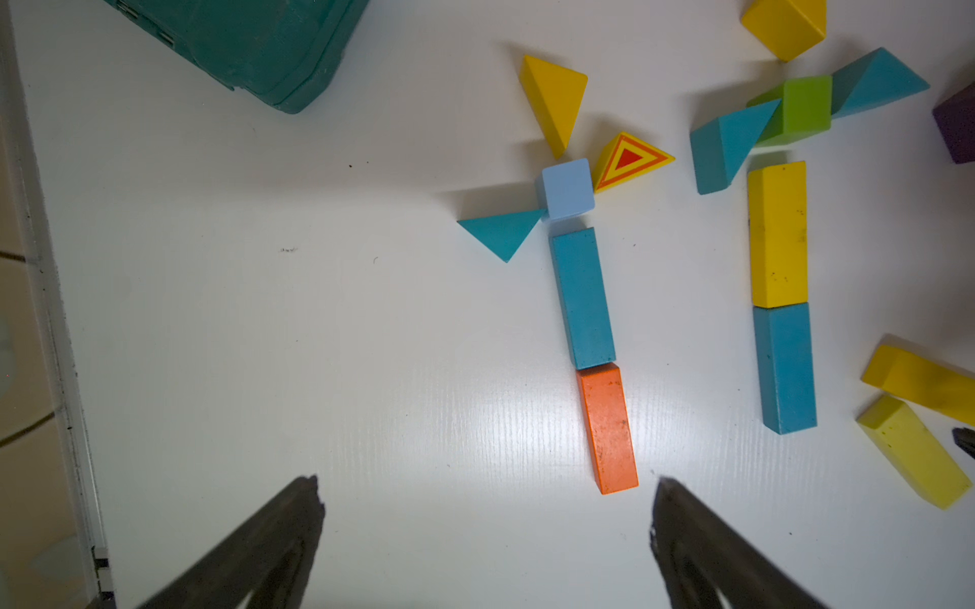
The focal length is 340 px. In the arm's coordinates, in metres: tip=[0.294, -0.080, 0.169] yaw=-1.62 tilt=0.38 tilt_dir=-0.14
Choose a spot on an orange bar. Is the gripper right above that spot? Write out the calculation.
Orange bar: at (606, 428)
Going straight down, the gripper lands at: (479, 354)
Offset right in the image ≈ 0.091 m
Offset up in the image ≈ -0.049 m
Image right, in the arm's axes = (cos(yaw), sin(yaw)) = (cos(-1.62), sin(-1.62)) = (-0.049, -0.999)
Image up, in the arm's axes = (-sin(yaw), cos(yaw)) = (0.999, -0.049)
Move = offset right × image right + offset up × image up = 0.091 × (-0.049, -0.999) + (-0.049) × (0.999, -0.049) = (-0.053, -0.089) m
Target = tip + move = (0.294, -0.080) + (-0.053, -0.089) = (0.241, -0.169) m
Distance to move = √((-0.053)² + (-0.089)²) = 0.104 m
Lined up (within 0.02 m)? 0.104 ≥ 0.02, so no
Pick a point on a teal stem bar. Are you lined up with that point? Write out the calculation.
Teal stem bar: at (785, 368)
Going straight down, the gripper lands at: (479, 354)
Offset right in the image ≈ 0.221 m
Offset up in the image ≈ -0.008 m
Image right, in the arm's axes = (cos(yaw), sin(yaw)) = (cos(-1.62), sin(-1.62)) = (-0.049, -0.999)
Image up, in the arm's axes = (-sin(yaw), cos(yaw)) = (0.999, -0.049)
Move = offset right × image right + offset up × image up = 0.221 × (-0.049, -0.999) + (-0.008) × (0.999, -0.049) = (-0.019, -0.220) m
Target = tip + move = (0.294, -0.080) + (-0.019, -0.220) = (0.275, -0.300) m
Distance to move = √((-0.019)² + (-0.220)²) = 0.221 m
Lined up (within 0.02 m)? 0.221 ≥ 0.02, so no
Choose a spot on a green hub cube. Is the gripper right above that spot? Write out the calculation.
Green hub cube: at (802, 109)
Going straight down, the gripper lands at: (479, 354)
Offset right in the image ≈ 0.198 m
Offset up in the image ≈ 0.151 m
Image right, in the arm's axes = (cos(yaw), sin(yaw)) = (cos(-1.62), sin(-1.62)) = (-0.049, -0.999)
Image up, in the arm's axes = (-sin(yaw), cos(yaw)) = (0.999, -0.049)
Move = offset right × image right + offset up × image up = 0.198 × (-0.049, -0.999) + 0.151 × (0.999, -0.049) = (0.141, -0.205) m
Target = tip + move = (0.294, -0.080) + (0.141, -0.205) = (0.435, -0.285) m
Distance to move = √(0.141² + (-0.205)²) = 0.249 m
Lined up (within 0.02 m)? 0.249 ≥ 0.02, so no
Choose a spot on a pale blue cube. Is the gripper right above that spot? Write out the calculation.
Pale blue cube: at (566, 187)
Going straight down, the gripper lands at: (479, 354)
Offset right in the image ≈ 0.055 m
Offset up in the image ≈ 0.108 m
Image right, in the arm's axes = (cos(yaw), sin(yaw)) = (cos(-1.62), sin(-1.62)) = (-0.049, -0.999)
Image up, in the arm's axes = (-sin(yaw), cos(yaw)) = (0.999, -0.049)
Move = offset right × image right + offset up × image up = 0.055 × (-0.049, -0.999) + 0.108 × (0.999, -0.049) = (0.105, -0.060) m
Target = tip + move = (0.294, -0.080) + (0.105, -0.060) = (0.399, -0.140) m
Distance to move = √(0.105² + (-0.060)²) = 0.121 m
Lined up (within 0.02 m)? 0.121 ≥ 0.02, so no
